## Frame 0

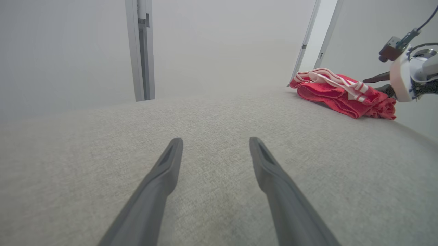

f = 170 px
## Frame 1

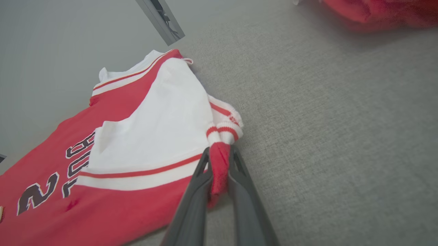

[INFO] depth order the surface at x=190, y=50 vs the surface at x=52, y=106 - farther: surface at x=52, y=106
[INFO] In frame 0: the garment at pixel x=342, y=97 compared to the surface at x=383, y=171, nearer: surface at x=383, y=171
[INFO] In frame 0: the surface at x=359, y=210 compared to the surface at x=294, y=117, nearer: surface at x=359, y=210
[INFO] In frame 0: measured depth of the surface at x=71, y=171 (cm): 12.3
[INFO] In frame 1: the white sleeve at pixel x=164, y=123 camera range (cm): 14.0
